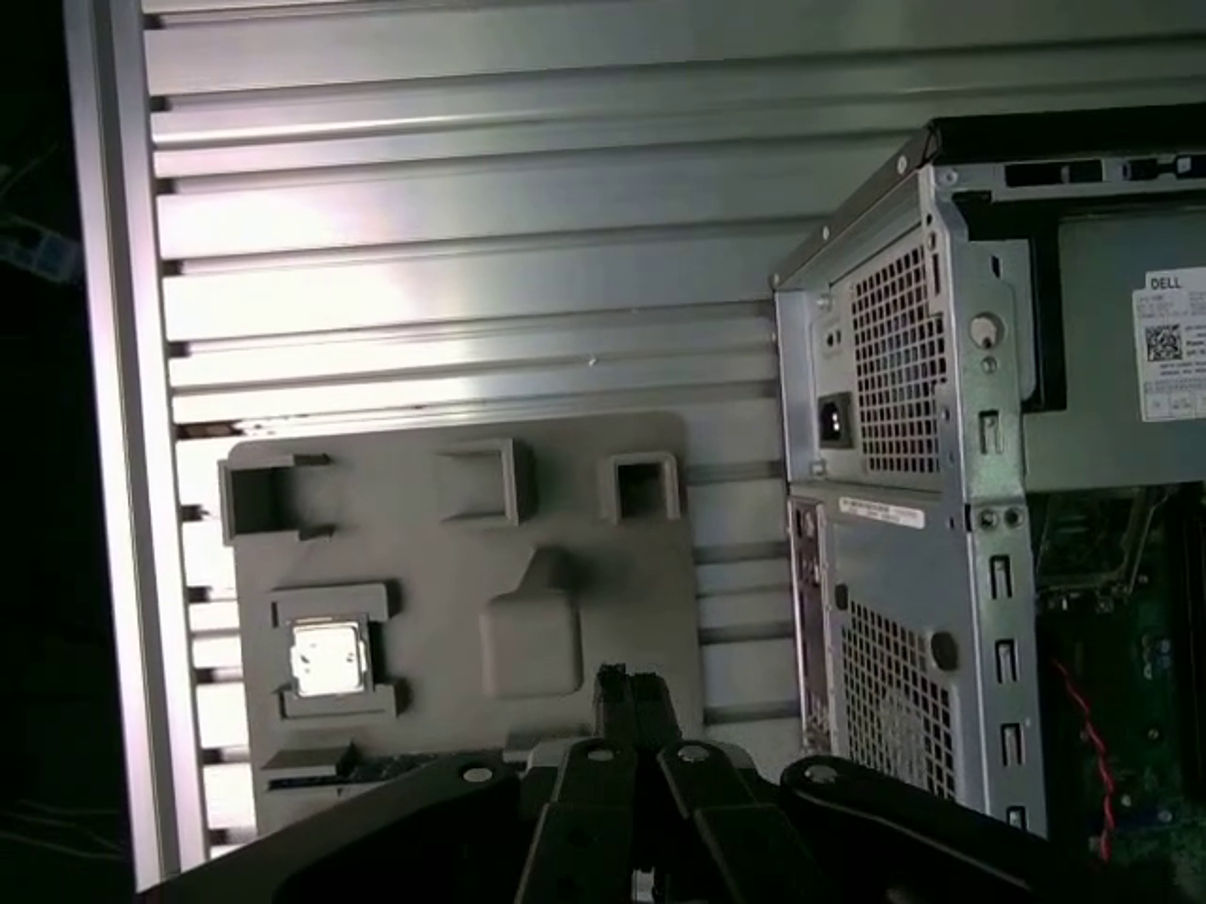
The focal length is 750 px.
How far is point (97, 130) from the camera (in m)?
0.36
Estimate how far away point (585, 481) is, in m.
0.36
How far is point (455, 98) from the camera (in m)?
0.36
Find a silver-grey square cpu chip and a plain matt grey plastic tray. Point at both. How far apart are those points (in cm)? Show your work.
Silver-grey square cpu chip: pixel (330, 660), depth ≈ 34.3 cm
Plain matt grey plastic tray: pixel (566, 500), depth ≈ 35.9 cm
Gap in the image plane ≈ 13.1 cm
Depth gap = 35.9 − 34.3 = 1.6 cm
Straight-line distance = √(gap in the image plane² + depth gap²) = √(13.1² + 1.6²) = 13.2 cm
